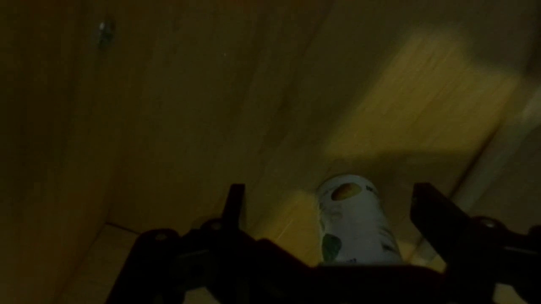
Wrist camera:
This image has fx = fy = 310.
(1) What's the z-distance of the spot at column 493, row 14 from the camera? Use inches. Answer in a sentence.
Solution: Along the camera's viewing axis, the spot at column 493, row 14 is 5.6 in out.
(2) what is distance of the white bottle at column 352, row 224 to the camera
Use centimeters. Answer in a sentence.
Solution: From where the picture was taken, the white bottle at column 352, row 224 is about 17.0 cm away.
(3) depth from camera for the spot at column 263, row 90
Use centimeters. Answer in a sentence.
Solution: Relative to the camera, the spot at column 263, row 90 sits at a depth of 16.8 cm.
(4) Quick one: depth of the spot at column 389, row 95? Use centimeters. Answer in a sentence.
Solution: From where the picture was taken, the spot at column 389, row 95 is about 16.8 cm away.
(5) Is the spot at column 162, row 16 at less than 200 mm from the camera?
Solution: yes
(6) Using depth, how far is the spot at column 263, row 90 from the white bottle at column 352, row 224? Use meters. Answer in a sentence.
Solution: The white bottle at column 352, row 224 lies at a distance from the spot at column 263, row 90 of about 0.088 m.
